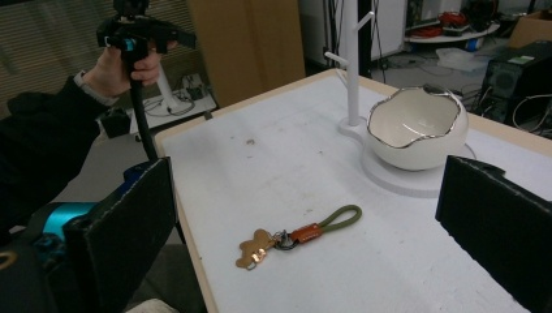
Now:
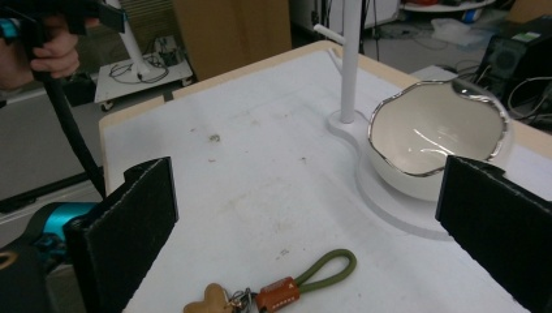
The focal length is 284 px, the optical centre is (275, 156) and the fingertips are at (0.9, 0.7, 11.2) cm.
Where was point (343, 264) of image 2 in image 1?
[352, 214]
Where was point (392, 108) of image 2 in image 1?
[385, 108]
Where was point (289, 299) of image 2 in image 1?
[315, 234]
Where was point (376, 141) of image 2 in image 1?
[374, 131]
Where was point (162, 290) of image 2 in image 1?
[222, 236]
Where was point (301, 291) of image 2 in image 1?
[322, 231]
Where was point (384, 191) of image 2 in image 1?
[382, 168]
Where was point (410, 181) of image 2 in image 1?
[399, 154]
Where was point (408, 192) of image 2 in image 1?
[399, 165]
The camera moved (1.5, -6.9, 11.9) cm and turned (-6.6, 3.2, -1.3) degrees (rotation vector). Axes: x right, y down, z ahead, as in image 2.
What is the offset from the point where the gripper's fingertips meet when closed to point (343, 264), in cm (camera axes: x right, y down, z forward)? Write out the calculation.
Match in image 1: (352, 214)
Lens distortion: small
Without the rotation = (352, 214) rotated by (6.6, -3.2, 1.3) degrees = (333, 182)
Disparity in y = 182 - 264 = -82 px
Pixels from centre = 182 - 156 = 26 px
Depth = (focal length · move down - pixels from centre · move ahead) / disparity = (284 · (-6.9) - 26 · 11.9) / (-82) = (-1959.6 - 309.4) / (-82) = -2269 / (-82) = 27.7 cm
Right of the camera = (x - centre x) · depth / focal length = (343 - 275) · 27.7 / 284 = 6.6 cm
Down from the camera = (y - centre y) · depth / focal length = (264 - 156) · 27.7 / 284 = 10.5 cm
Offset = (right, down, depth) - fingertips = (6.6, 10.5, 27.7) - (0.9, 0.7, 11.2) = (5.7, 9.8, 16.5) cm
Between the fingers? no
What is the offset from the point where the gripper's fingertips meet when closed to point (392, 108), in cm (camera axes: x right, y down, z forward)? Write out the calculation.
Match in image 1: (385, 108)
Lens distortion: small
Without the rotation = (385, 108) rotated by (6.6, -3.2, 1.3) degrees = (371, 77)
Disparity in y = 77 - 108 = -31 px
Pixels from centre = 77 - 156 = -79 px
Depth = (focal length · move down - pixels from centre · move ahead) / disparity = (284 · (-6.9) - (-79) · 11.9) / (-31) = (-1959.6 - (-940.1)) / (-31) = -1019.5 / (-31) = 32.9 cm
Right of the camera = (x - centre x) · depth / focal length = (392 - 275) · 32.9 / 284 = 13.6 cm
Down from the camera = (y - centre y) · depth / focal length = (108 - 156) · 32.9 / 284 = -5.6 cm
Offset = (right, down, depth) - fingertips = (13.6, -5.6, 32.9) - (0.9, 0.7, 11.2) = (12.7, -6.3, 21.7) cm
Between the fingers? no
